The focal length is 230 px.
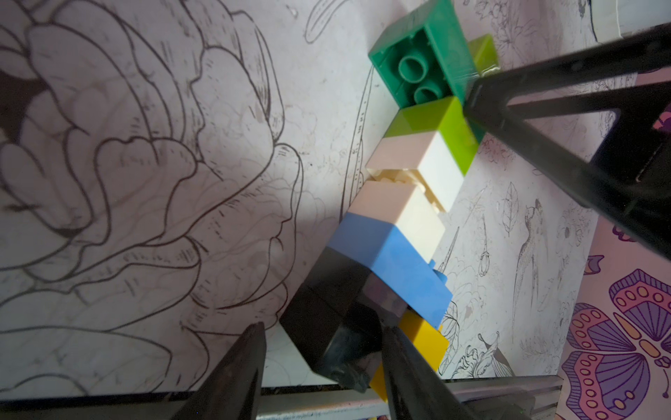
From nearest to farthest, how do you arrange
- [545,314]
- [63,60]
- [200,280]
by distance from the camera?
1. [63,60]
2. [200,280]
3. [545,314]

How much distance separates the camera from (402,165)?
0.340 feet

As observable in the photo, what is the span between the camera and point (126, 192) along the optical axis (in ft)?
0.239

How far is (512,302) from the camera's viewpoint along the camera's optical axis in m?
0.260

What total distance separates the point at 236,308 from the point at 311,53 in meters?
0.103

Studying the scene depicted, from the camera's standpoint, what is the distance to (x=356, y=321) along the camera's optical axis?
0.298 ft

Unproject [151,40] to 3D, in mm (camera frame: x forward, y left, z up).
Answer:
(71, 52, 47)

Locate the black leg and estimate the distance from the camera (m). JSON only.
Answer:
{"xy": [326, 301], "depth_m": 0.097}

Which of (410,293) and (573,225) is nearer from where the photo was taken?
(410,293)

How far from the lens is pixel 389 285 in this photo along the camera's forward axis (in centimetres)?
9.7

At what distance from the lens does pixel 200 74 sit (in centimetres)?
7.9

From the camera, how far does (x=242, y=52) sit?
0.085 m

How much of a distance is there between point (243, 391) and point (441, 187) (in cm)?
10.5

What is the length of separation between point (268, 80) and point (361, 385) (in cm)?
12.1

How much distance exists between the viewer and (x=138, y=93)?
7.1 cm

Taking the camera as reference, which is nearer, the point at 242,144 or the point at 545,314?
the point at 242,144

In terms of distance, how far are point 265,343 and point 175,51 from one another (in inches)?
4.13

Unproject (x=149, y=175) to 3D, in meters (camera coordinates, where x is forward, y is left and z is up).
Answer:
(0.075, 0.056, 0.009)
